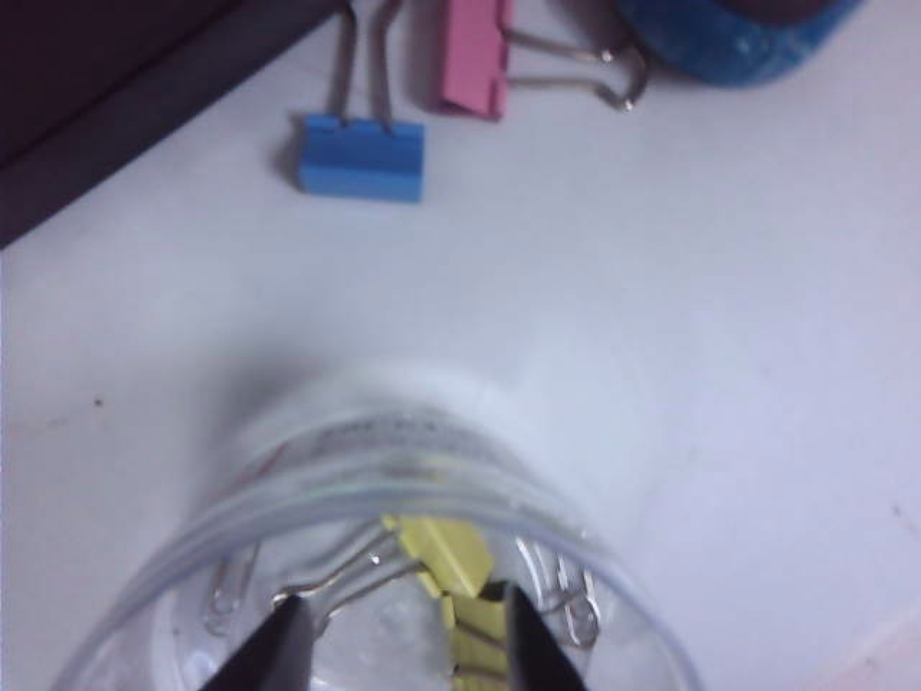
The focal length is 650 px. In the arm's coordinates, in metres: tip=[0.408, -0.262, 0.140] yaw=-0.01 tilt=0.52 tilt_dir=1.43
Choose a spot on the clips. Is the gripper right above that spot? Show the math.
Clips: pixel (449, 554)
Spot straight below the gripper: (413, 518)
Gap right in the picture ~ 0.009 m
Gap up in the picture ~ -0.008 m
Picture right, in the arm's axes = (cos(yaw), sin(yaw)) = (cos(-0.01), sin(-0.01)) = (1.000, -0.010)
Picture up, in the arm's axes = (-sin(yaw), cos(yaw)) = (0.010, 1.000)
Move = gap right * picture right + gap up * picture up = 0.009 * (1.000, -0.010) + (-0.008) * (0.010, 1.000) = (0.009, -0.008) m
New position = tip + move = (0.408, -0.262) + (0.009, -0.008) = (0.417, -0.270) m
Distance to move = sqrt(0.009**2 + (-0.008)**2) = 0.012 m
Lined up (within 0.02 m)? 0.012 < 0.02, so yes
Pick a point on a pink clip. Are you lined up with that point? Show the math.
Pink clip: pixel (477, 58)
Spot straight below the gripper: (413, 518)
Gap right in the picture ~ 0.012 m
Gap up in the picture ~ 0.100 m
Picture right, in the arm's axes = (cos(yaw), sin(yaw)) = (cos(-0.01), sin(-0.01)) = (1.000, -0.010)
Picture up, in the arm's axes = (-sin(yaw), cos(yaw)) = (0.010, 1.000)
Move = gap right * picture right + gap up * picture up = 0.012 * (1.000, -0.010) + 0.100 * (0.010, 1.000) = (0.013, 0.100) m
New position = tip + move = (0.408, -0.262) + (0.013, 0.100) = (0.421, -0.162) m
Distance to move = sqrt(0.013**2 + 0.100**2) = 0.101 m
Lined up (within 0.02 m)? 0.101 >= 0.02, so no
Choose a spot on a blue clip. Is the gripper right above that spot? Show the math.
Blue clip: pixel (363, 157)
Spot straight below the gripper: (413, 518)
Gap right in the picture ~ -0.012 m
Gap up in the picture ~ 0.078 m
Picture right, in the arm's axes = (cos(yaw), sin(yaw)) = (cos(-0.01), sin(-0.01)) = (1.000, -0.010)
Picture up, in the arm's axes = (-sin(yaw), cos(yaw)) = (0.010, 1.000)
Move = gap right * picture right + gap up * picture up = -0.012 * (1.000, -0.010) + 0.078 * (0.010, 1.000) = (-0.011, 0.078) m
New position = tip + move = (0.408, -0.262) + (-0.011, 0.078) = (0.397, -0.184) m
Distance to move = sqrt((-0.011)**2 + 0.078**2) = 0.079 m
Lined up (within 0.02 m)? 0.079 >= 0.02, so no
